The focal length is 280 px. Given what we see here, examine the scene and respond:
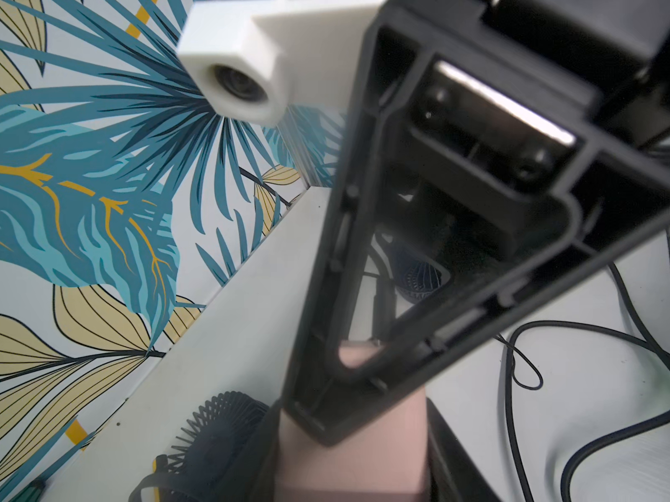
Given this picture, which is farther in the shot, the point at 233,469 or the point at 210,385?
the point at 210,385

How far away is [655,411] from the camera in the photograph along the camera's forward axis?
0.27 m

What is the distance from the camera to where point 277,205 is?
766 millimetres

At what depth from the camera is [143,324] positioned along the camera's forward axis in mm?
547

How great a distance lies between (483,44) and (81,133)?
0.58 meters

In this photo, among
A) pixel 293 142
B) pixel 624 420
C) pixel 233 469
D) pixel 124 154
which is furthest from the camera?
pixel 293 142

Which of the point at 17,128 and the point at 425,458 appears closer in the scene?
the point at 425,458

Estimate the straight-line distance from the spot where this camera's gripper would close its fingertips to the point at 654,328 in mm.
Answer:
433

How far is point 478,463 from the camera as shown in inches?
11.58

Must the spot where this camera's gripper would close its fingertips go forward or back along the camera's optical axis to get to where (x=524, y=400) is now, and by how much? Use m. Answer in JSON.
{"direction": "forward", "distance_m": 0.218}

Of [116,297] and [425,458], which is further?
[116,297]

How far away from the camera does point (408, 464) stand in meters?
0.07

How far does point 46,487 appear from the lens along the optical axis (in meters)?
0.46

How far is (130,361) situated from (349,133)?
25.33 inches

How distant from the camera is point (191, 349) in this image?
0.55 m

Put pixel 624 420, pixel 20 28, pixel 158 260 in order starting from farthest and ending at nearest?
pixel 158 260 > pixel 20 28 > pixel 624 420

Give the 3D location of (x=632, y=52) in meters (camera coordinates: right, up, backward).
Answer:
(0.056, 0.035, -0.049)

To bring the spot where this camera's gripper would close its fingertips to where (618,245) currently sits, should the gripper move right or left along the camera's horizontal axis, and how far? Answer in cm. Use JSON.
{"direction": "right", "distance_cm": 4.7}

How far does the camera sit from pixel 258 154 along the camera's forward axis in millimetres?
695

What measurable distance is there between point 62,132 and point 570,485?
0.74 m

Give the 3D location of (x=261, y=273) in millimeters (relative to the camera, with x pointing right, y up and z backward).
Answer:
(-159, -46, -626)

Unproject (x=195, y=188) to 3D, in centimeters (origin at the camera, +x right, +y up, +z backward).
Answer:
(-28.2, 12.0, -59.0)

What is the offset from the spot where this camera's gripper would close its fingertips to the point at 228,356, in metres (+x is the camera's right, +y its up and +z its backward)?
(-0.191, -0.122, -0.410)

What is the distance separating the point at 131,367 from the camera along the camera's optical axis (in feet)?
1.77

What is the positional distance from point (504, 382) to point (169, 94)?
68.7cm

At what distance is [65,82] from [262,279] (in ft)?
1.35

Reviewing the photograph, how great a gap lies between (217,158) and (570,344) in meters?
0.68
